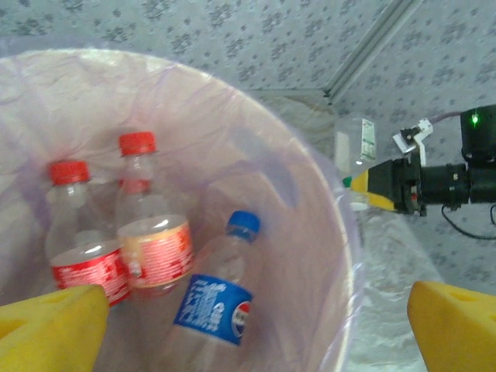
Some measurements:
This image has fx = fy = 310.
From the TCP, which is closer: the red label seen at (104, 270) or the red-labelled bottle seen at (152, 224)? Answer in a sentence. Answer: Closer one's the red-labelled bottle.
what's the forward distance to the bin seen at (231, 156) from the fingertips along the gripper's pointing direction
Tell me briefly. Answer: 19 centimetres forward.
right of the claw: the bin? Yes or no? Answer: No.
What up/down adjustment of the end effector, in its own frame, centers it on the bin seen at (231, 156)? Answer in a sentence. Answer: For the arm to point straight at the bin seen at (231, 156), its up/down shift in the gripper's frame is 2 centimetres down.
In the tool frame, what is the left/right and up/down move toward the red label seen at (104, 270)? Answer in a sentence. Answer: The alignment correction needed for the red label seen at (104, 270) in the end effector's frame is 13 centimetres left and 11 centimetres down.
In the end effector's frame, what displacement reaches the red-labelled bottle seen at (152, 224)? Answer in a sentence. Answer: Shift 9 centimetres left, 7 centimetres down and 15 centimetres forward.
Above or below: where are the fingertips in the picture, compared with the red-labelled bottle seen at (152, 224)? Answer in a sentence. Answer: The fingertips appear below the red-labelled bottle seen at (152, 224) in the picture.
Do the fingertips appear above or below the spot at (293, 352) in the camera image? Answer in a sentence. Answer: The fingertips appear above the spot at (293, 352) in the camera image.
